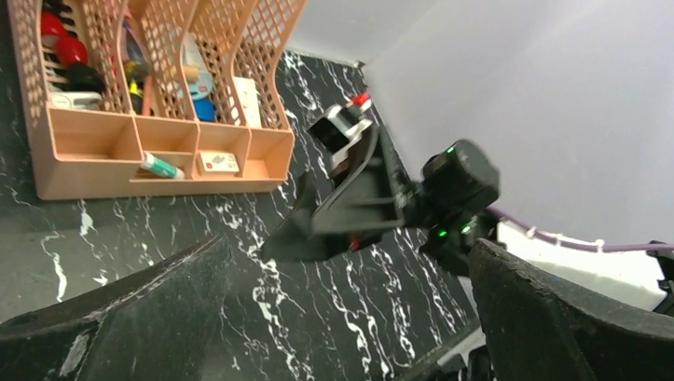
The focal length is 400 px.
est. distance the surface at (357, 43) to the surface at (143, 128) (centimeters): 67
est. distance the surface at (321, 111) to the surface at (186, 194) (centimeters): 40
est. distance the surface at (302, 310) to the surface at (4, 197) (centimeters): 39
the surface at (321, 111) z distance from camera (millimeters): 889
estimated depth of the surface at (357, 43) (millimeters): 1017
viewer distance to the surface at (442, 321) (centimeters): 82
